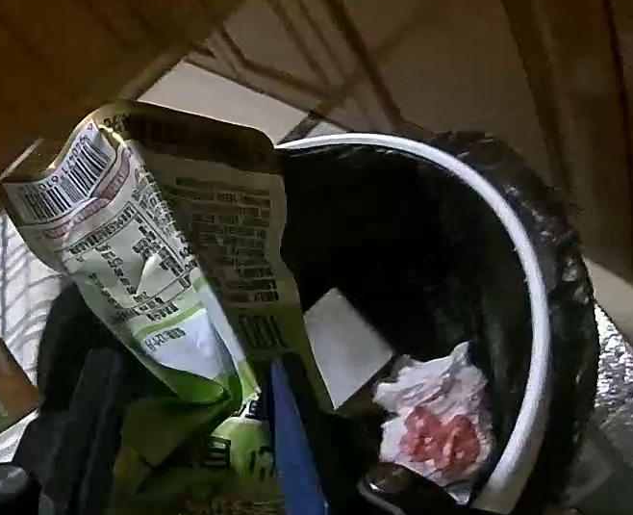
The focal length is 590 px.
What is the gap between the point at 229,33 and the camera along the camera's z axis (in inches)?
41.86

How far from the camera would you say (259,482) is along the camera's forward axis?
11.7 centimetres

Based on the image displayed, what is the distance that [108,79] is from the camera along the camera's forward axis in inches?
58.72

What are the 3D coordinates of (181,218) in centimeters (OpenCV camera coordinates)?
(-3.0, -0.9, 12.8)

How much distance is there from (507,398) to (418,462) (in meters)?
0.06

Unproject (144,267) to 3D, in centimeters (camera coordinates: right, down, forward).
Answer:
(-3.7, 0.2, 12.6)

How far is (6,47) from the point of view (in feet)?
4.23

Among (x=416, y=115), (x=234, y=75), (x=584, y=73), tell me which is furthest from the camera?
(x=234, y=75)

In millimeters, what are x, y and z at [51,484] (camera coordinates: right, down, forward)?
(-37, 34, 76)

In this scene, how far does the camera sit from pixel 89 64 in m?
1.44

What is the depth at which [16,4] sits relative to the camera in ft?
4.11

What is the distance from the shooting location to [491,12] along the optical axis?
1.550 feet

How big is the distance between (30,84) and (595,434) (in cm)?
149.1

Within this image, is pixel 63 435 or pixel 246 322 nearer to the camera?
pixel 63 435

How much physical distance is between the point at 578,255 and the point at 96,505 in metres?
0.16

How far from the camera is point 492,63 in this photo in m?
0.53

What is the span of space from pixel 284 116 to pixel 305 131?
0.09 metres

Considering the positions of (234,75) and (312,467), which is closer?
(312,467)

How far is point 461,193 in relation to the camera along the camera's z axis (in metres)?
0.21

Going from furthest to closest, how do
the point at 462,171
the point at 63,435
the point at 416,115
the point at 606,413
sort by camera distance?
the point at 416,115 → the point at 606,413 → the point at 462,171 → the point at 63,435

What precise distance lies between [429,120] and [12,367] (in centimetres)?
66.3

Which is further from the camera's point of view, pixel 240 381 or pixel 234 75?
pixel 234 75

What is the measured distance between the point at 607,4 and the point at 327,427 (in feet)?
1.28
